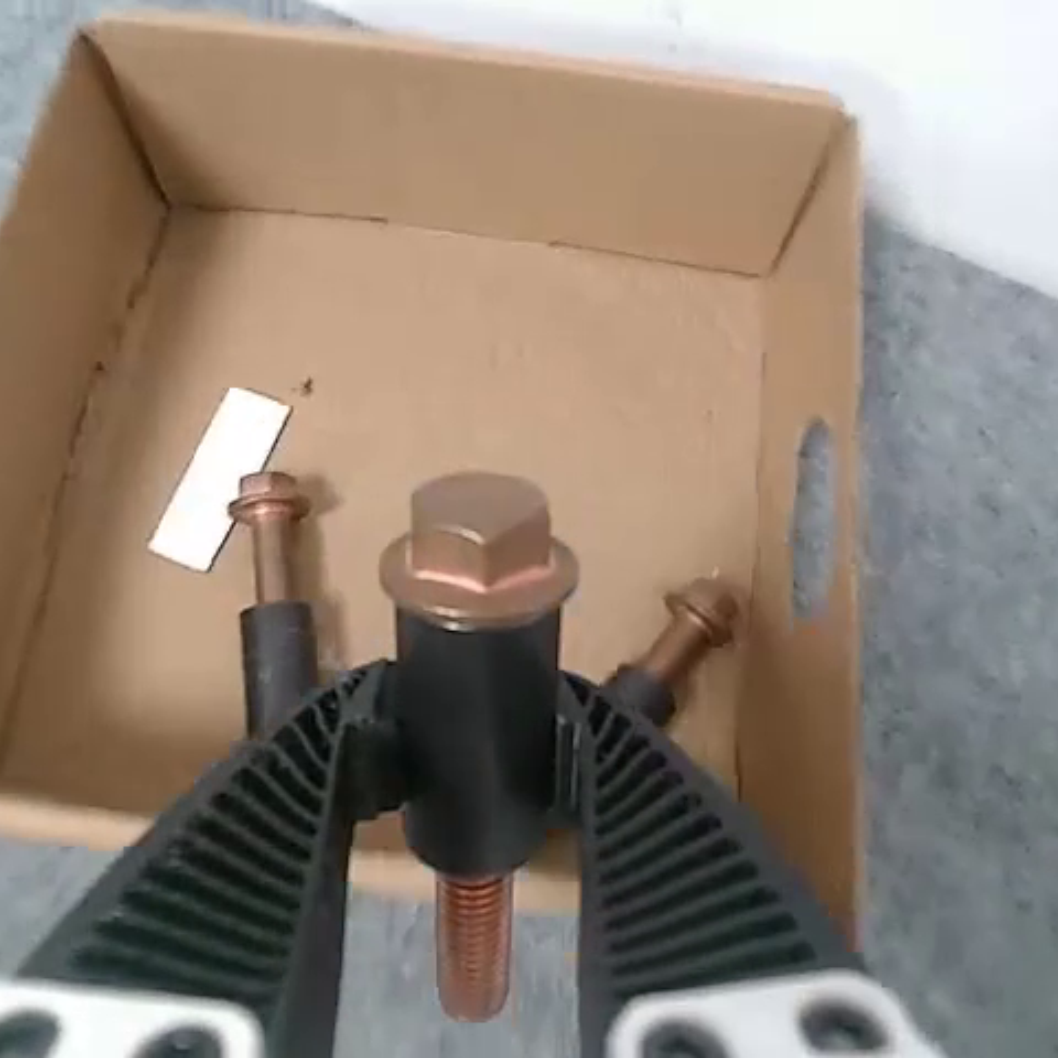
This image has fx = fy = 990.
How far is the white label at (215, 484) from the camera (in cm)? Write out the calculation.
Real size: about 5.2 cm
Endpoints: (177, 562), (261, 395)
Size in the image = sqrt((261 - 177)^2 + (562 - 395)^2) = 187 px
Distance from the camera = focal length * real size / size in the image = 990 * 5.2 / 187 = 27.5 cm
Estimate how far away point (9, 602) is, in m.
0.24
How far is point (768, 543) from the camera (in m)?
0.26
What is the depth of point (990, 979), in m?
0.24
